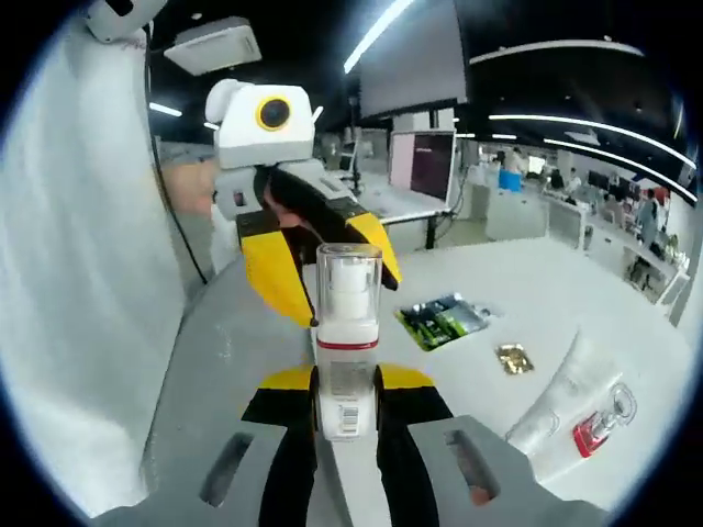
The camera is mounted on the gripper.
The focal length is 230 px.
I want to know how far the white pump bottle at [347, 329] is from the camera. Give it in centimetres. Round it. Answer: The white pump bottle at [347, 329] sits about 9 centimetres away.
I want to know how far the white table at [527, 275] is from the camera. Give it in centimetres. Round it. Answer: The white table at [527, 275] sits about 53 centimetres away.
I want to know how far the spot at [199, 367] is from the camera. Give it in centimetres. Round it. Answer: The spot at [199, 367] sits about 30 centimetres away.
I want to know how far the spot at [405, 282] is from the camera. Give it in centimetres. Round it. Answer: The spot at [405, 282] sits about 53 centimetres away.
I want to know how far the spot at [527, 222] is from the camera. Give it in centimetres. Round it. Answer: The spot at [527, 222] sits about 201 centimetres away.
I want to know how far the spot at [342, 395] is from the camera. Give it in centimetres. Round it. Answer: The spot at [342, 395] sits about 10 centimetres away.
